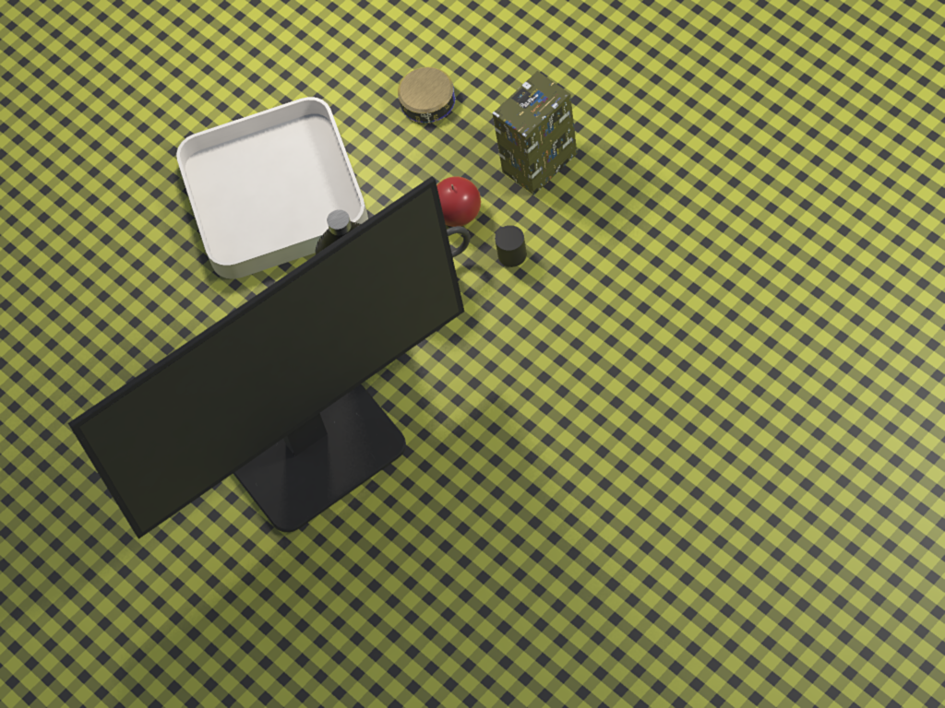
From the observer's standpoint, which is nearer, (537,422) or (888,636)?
(888,636)

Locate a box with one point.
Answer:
(535,132)

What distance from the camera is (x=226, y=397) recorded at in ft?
8.946

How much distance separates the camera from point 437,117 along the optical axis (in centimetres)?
322.0

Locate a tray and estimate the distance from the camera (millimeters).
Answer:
(269,185), 3204 millimeters

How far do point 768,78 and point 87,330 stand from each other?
3.539 feet

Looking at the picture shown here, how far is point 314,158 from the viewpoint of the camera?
3.220m

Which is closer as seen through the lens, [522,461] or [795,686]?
[795,686]

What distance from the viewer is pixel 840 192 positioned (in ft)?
10.161

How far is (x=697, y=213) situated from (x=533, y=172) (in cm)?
24.5

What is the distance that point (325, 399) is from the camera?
9.484 feet

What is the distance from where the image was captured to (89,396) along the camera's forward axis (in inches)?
120.74

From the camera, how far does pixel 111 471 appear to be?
8.793 feet

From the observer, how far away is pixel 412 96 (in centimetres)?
321.5

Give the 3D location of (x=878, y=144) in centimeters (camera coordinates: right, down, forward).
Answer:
(59.4, -30.7, 312.9)

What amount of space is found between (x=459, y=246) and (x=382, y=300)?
1.040 feet

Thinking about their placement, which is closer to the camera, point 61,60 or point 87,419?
point 87,419

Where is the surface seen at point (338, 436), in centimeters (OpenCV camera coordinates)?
(-18.7, 11.5, 298.3)

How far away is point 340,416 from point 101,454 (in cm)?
45.2
